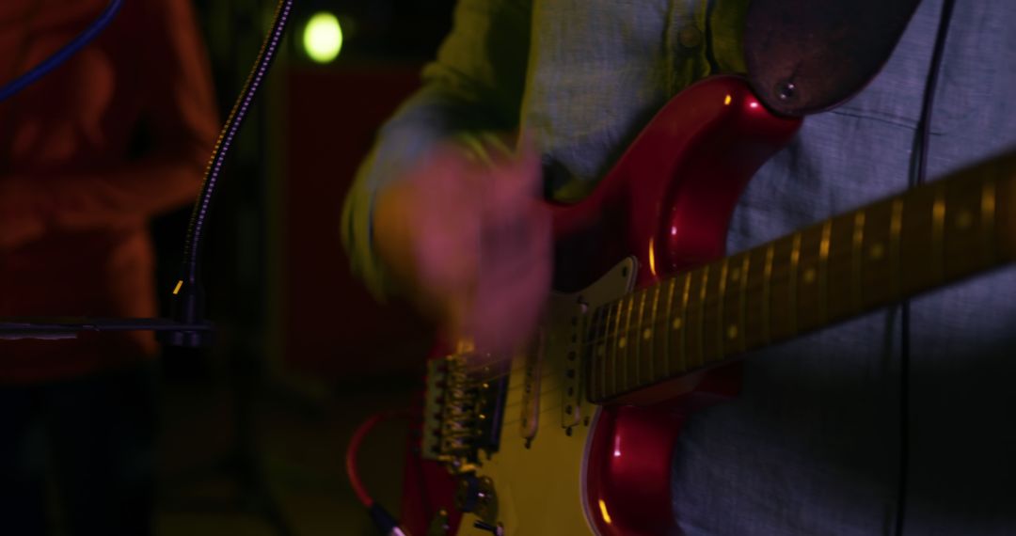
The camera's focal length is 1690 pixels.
Q: how long the fret seen at <877, 255> in real life
[millimetres] Number only.
A: 47
Q: Tell me how far into the scene the fret seen at <877, 255> sits, measured from the camera. [millimetres] Number only.
A: 779
Q: What's the range from the camera to the guitar bridge seen at <461, 412> (millimetres)? Number only.
A: 1062
